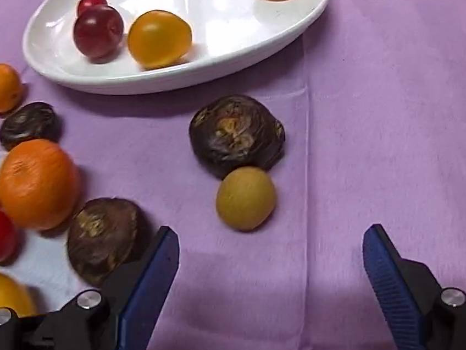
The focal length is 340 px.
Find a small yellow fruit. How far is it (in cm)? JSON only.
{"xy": [245, 196], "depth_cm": 13.7}
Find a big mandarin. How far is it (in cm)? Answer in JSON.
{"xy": [37, 184], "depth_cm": 12.6}
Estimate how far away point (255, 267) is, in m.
0.136
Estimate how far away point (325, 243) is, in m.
0.141
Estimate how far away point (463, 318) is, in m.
0.064
